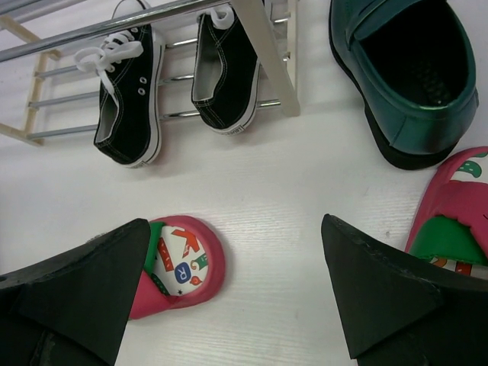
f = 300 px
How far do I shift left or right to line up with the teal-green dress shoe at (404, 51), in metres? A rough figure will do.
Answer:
Estimate: 0.17 m right.
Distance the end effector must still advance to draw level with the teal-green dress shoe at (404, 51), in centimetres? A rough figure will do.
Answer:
The teal-green dress shoe at (404, 51): 22 cm.
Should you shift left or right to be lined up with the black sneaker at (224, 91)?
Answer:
My answer: left.
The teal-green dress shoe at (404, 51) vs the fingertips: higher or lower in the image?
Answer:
The teal-green dress shoe at (404, 51) is higher in the image.
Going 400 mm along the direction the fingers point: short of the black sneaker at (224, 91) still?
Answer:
no
